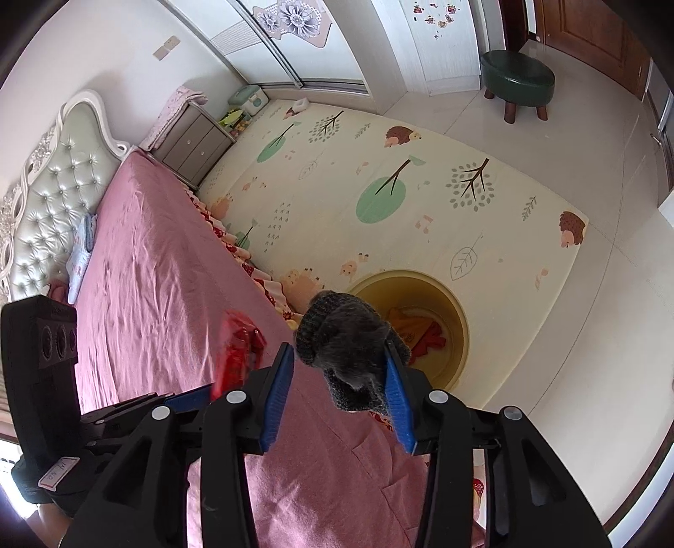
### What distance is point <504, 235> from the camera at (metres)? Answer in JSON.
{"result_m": 0.672}

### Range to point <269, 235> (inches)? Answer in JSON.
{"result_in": 41.2}

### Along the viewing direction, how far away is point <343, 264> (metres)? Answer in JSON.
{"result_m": 0.875}

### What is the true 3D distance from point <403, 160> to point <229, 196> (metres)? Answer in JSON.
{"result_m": 0.922}

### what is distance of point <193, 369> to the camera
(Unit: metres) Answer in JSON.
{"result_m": 0.331}

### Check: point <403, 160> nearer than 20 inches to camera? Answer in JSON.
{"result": false}

